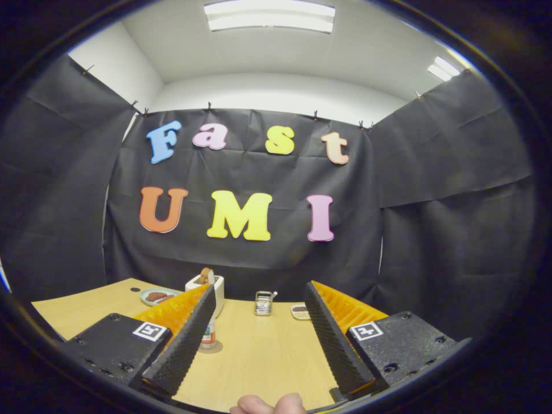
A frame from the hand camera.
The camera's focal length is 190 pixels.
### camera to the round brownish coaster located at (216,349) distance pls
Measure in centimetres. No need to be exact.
about 37 centimeters

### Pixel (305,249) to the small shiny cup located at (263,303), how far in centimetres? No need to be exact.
about 40 centimeters

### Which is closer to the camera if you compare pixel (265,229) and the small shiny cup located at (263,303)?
the small shiny cup located at (263,303)

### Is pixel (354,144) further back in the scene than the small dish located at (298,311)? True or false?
true

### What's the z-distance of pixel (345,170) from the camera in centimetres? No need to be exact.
about 112 centimeters

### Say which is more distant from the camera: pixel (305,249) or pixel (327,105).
pixel (327,105)

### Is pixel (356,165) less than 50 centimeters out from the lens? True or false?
false

